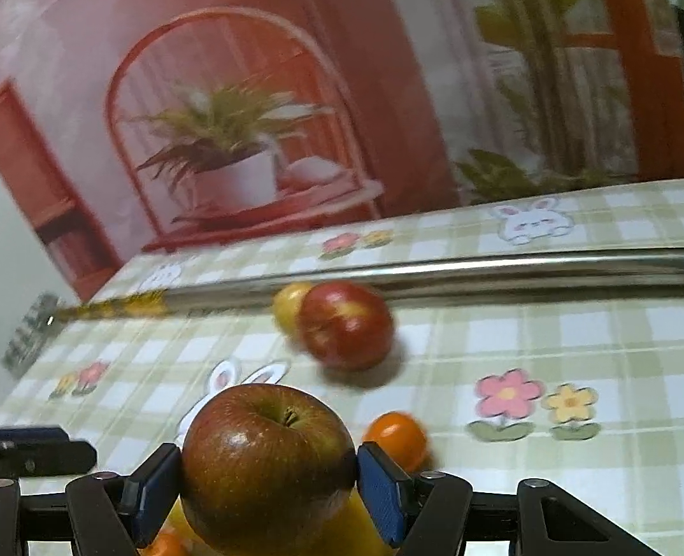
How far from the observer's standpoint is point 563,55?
0.562 m

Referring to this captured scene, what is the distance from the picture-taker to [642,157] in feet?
1.991

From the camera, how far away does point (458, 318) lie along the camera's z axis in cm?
35.9

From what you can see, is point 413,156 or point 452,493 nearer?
point 452,493

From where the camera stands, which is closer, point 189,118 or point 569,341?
point 569,341

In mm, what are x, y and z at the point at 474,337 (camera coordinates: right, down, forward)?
(97, 40, 335)

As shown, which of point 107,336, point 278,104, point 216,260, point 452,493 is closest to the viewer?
point 452,493

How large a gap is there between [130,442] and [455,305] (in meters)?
0.295

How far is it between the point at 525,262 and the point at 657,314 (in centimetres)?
11.0

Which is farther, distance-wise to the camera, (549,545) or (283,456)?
(283,456)

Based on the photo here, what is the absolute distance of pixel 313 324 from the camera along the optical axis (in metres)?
0.332

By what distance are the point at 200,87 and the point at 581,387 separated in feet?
2.192

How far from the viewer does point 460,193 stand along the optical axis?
725mm

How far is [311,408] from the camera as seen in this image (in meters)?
0.132

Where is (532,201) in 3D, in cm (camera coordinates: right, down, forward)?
(20.4, -8.5, 47.7)

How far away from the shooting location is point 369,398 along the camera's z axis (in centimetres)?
32.0

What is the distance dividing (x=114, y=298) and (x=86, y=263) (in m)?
0.481

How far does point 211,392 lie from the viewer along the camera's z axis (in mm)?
384

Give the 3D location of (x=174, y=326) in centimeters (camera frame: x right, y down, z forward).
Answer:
(-18.4, 5.1, 50.2)

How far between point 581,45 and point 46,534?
0.726m

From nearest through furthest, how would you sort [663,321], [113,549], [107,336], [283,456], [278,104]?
[113,549], [283,456], [663,321], [107,336], [278,104]

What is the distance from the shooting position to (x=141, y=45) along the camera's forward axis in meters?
0.657

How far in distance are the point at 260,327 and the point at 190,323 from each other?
0.102 metres
